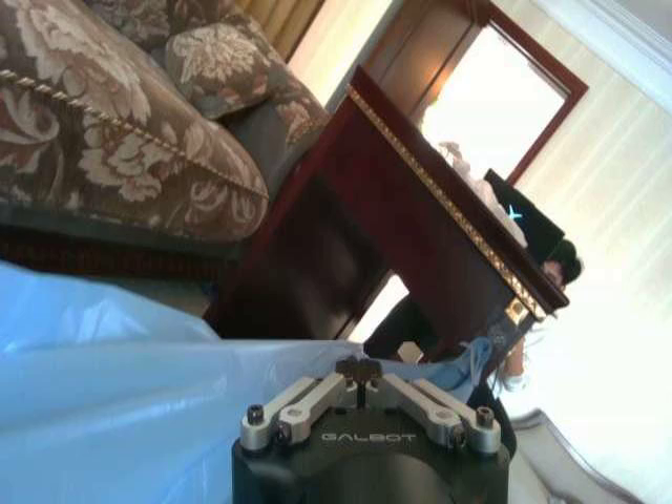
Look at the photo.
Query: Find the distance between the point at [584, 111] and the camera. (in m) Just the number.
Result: 2.58
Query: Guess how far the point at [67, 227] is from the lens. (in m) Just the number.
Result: 0.78
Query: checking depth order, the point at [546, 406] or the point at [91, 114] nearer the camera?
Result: point at [91, 114]
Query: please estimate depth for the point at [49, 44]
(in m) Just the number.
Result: 0.59
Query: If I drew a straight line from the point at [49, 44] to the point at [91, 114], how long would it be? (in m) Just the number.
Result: 0.10
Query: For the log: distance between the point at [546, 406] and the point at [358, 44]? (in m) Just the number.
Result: 2.48
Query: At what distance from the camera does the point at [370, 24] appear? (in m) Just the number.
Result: 2.52
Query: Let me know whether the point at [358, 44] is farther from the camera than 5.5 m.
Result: No
